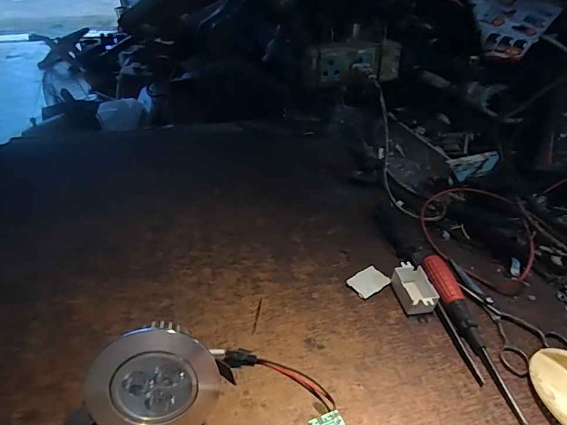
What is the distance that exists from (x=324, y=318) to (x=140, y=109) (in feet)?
6.09

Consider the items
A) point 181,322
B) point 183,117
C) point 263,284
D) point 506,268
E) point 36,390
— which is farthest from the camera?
point 183,117

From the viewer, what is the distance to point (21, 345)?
321 millimetres

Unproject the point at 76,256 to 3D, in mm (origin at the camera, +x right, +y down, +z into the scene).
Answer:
(-201, 42, 398)

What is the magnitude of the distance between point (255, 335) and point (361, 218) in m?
0.20

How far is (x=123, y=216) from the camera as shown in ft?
1.47

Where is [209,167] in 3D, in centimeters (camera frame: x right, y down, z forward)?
(-9.7, -6.0, 54.2)

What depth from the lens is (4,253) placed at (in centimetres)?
38.8

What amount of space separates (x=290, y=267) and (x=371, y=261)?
0.280 feet

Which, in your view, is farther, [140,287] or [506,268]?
[506,268]

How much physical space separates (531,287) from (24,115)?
249.4 centimetres

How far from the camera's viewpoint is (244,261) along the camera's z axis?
0.41 meters

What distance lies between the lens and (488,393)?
0.33 m

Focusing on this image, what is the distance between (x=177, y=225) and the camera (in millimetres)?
447

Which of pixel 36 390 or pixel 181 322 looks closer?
pixel 36 390

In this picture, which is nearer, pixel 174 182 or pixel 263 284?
pixel 263 284

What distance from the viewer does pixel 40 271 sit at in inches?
14.89

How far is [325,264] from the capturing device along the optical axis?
0.42 m

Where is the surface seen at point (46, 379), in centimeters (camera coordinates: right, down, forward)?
(-17.5, 12.3, 30.2)

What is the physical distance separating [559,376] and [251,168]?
1.289 feet

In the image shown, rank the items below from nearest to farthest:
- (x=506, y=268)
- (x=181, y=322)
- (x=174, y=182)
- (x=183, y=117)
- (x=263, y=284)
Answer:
(x=181, y=322), (x=263, y=284), (x=506, y=268), (x=174, y=182), (x=183, y=117)

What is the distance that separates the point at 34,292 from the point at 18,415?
0.11 m

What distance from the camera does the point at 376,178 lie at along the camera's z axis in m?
0.53
